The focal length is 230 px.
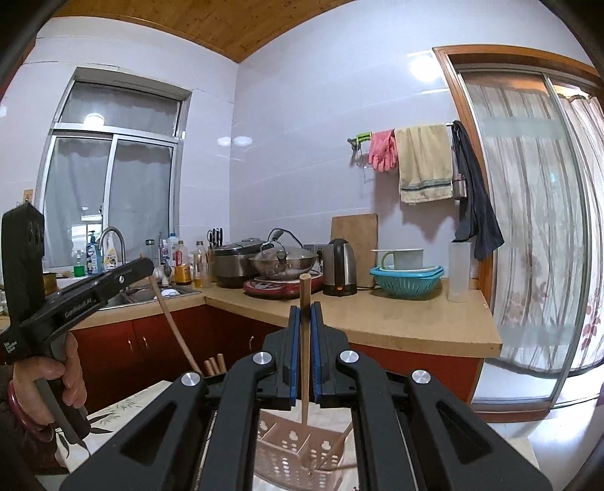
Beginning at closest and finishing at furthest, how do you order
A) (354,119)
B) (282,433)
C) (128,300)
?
(282,433), (128,300), (354,119)

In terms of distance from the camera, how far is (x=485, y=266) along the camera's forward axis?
0.758m

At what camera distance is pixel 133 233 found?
1.330 meters

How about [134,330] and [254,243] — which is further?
[254,243]

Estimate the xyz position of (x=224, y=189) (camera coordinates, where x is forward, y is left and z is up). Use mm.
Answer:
(1750, 647, 534)

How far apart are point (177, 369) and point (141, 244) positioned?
100.0 centimetres

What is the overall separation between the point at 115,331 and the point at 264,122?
63.83 inches

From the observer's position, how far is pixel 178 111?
1510mm

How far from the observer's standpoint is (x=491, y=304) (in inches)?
31.21

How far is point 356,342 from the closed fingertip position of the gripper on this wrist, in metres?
0.491

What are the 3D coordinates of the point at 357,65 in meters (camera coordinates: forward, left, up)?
(1.042, -0.328, 1.161)

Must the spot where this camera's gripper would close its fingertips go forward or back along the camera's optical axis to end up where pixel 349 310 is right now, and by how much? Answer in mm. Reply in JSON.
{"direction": "forward", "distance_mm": 600}

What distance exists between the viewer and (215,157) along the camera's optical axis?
166.2 cm

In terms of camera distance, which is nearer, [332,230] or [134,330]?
[134,330]

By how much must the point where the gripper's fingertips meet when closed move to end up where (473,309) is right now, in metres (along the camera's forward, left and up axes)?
(0.441, -0.532, -0.136)

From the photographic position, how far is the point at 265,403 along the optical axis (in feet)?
0.206

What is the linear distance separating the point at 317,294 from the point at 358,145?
769 mm

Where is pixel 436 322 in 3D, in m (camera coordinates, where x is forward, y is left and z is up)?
(0.536, -0.360, -0.184)

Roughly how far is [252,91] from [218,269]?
5.084 feet

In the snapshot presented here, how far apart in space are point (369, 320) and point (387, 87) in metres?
1.186

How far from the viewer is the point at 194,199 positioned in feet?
5.044

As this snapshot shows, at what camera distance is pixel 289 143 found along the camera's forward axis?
1.387 meters

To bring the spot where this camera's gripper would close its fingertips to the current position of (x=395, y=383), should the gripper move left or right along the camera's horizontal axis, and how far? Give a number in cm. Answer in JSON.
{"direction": "right", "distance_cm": 3.1}

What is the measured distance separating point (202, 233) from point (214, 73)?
153.0cm

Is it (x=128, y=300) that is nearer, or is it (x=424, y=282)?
(x=424, y=282)

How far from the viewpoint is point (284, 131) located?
1402 mm

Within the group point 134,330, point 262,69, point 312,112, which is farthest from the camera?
point 262,69
